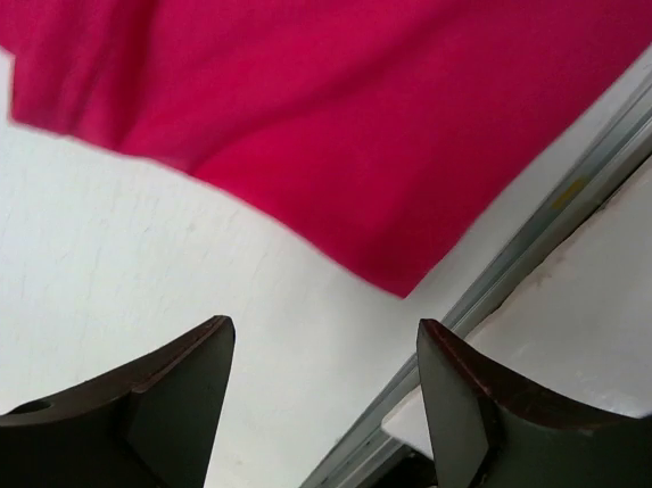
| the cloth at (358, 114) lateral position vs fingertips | right by 0.5 in |
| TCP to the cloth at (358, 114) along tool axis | 3.0 in |
